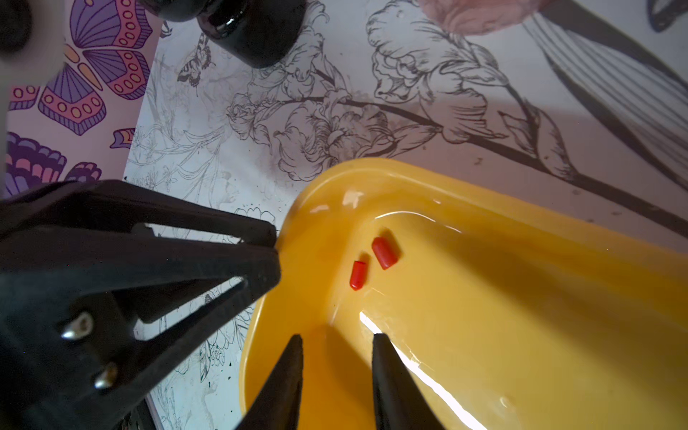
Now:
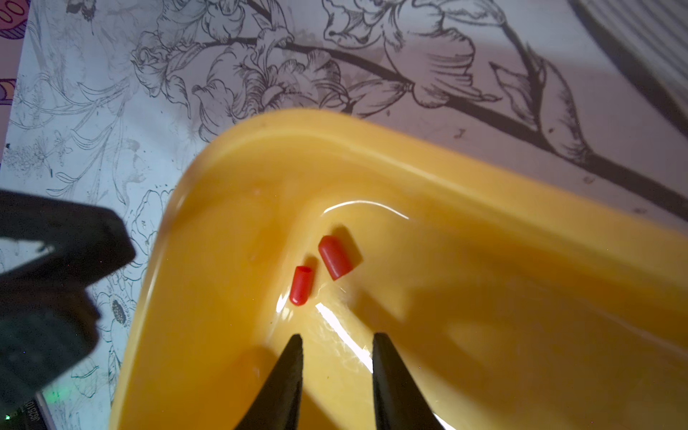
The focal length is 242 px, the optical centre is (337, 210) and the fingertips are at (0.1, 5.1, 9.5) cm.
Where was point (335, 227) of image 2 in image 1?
[382, 230]
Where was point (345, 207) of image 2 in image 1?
[390, 216]
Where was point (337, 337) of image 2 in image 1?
[385, 313]
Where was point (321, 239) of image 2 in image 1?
[373, 240]
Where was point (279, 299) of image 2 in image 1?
[341, 287]
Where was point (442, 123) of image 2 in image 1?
[465, 154]
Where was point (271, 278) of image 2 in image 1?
[338, 270]
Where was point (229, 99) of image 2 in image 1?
[302, 140]
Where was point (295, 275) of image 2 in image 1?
[353, 267]
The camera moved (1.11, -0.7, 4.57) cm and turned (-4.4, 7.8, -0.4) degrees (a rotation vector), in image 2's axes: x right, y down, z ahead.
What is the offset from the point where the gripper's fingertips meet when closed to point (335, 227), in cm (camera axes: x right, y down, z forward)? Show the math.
Same point in image 1: (382, 230)
Lens distortion: small
Without the rotation = (382, 230) rotated by (4.4, -7.8, 0.4) degrees = (348, 211)
Disparity in y = 211 - 227 = -16 px
Pixels from centre = 211 - 210 = 1 px
Depth = (focal length * move down - pixels from centre * move ahead) / disparity = (242 * (-0.7) - 1 * 4.57) / (-16) = (-169.4 - 4.57) / (-16) = -173.97 / (-16) = 10.9 cm
Right of the camera = (x - centre x) * depth / focal length = (335 - 337) * 10.9 / 242 = -0.1 cm
Down from the camera = (y - centre y) * depth / focal length = (227 - 210) * 10.9 / 242 = 0.8 cm
From the fingertips = (right, down, depth) - fingertips = (-0.1, 0.8, 10.9) - (0.1, 5.1, 9.5) = (-0.2, -4.3, 1.4) cm
Would closing now pinch that exact spot? no
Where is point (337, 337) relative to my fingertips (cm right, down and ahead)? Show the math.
Same point in image 1: (385, 313)
Lens distortion: small
Without the rotation = (385, 313) rotated by (4.4, -7.8, 0.4) degrees = (350, 290)
Disparity in y = 290 - 337 = -47 px
Pixels from centre = 290 - 210 = 80 px
Depth = (focal length * move down - pixels from centre * move ahead) / disparity = (242 * (-0.7) - 80 * 4.57) / (-47) = (-169.4 - 365.6) / (-47) = -535 / (-47) = 11.4 cm
Right of the camera ≈ 0.0 cm
Down from the camera ≈ 5.6 cm
From the fingertips = (right, down, depth) - fingertips = (0.0, 5.6, 11.4) - (0.1, 5.1, 9.5) = (-0.1, 0.5, 1.9) cm
Would closing now pinch that exact spot? maybe
